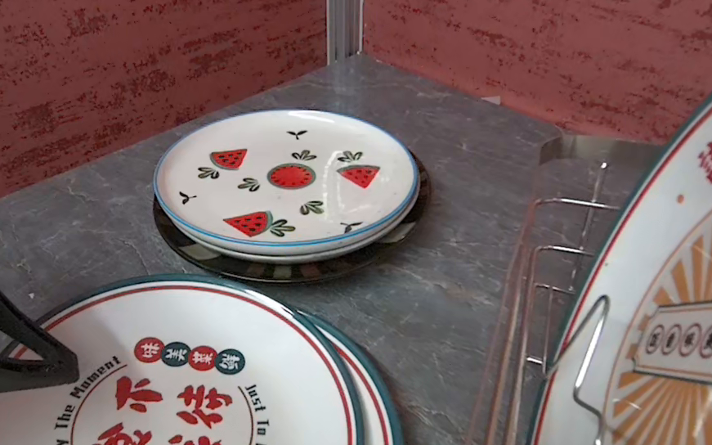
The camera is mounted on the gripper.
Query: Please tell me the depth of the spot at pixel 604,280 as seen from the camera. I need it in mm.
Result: Roughly 302 mm.
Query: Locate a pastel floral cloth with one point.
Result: Not visible.
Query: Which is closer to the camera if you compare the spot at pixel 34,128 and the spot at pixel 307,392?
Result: The spot at pixel 307,392.
